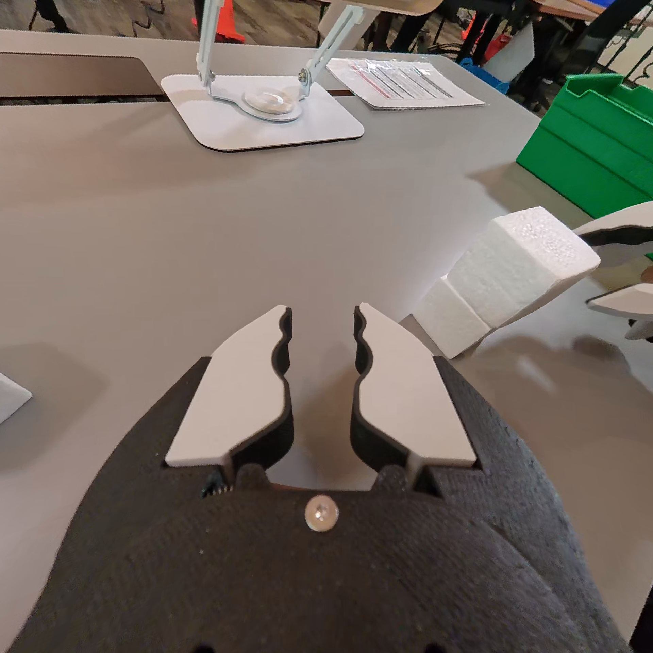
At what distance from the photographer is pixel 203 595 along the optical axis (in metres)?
0.041

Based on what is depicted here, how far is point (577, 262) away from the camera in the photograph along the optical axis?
145 millimetres

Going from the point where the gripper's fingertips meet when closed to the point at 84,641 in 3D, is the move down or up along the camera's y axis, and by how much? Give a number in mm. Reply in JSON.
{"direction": "down", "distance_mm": 52}

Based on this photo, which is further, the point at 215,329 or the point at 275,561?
the point at 215,329

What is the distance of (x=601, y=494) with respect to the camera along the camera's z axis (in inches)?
7.29

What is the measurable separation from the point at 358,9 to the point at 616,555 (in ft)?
1.627

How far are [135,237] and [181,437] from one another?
0.210m

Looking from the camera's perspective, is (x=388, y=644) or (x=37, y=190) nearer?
(x=388, y=644)

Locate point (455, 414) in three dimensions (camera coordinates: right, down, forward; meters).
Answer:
(0.034, 0.023, 0.073)

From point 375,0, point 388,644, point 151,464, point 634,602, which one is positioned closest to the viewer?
point 388,644

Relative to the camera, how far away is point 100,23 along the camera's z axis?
1.939 m

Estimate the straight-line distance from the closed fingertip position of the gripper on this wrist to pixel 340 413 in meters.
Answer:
0.075

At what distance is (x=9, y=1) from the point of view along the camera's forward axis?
1.821 metres

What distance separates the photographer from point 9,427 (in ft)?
0.456

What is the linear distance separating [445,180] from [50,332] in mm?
426

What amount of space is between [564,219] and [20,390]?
22.12 inches

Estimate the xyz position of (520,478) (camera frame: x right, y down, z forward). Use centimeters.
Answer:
(4.2, 3.3, 5.9)

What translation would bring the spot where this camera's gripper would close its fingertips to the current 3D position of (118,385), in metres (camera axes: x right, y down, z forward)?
(-0.119, 0.044, 0.015)

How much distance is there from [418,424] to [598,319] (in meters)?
0.331

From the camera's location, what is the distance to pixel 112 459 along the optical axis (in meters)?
0.062

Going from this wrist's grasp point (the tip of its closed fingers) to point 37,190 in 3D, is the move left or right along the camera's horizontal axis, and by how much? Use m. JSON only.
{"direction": "left", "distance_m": 0.228}

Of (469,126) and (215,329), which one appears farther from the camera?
(469,126)

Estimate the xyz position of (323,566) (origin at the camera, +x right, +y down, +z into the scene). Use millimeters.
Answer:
(0, 38, 44)

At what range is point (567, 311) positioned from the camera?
27.6 cm

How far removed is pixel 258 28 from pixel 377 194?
3459 millimetres

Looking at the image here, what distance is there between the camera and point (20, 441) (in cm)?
13.7

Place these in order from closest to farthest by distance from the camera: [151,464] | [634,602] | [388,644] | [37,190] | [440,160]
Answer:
[388,644] < [151,464] < [634,602] < [37,190] < [440,160]
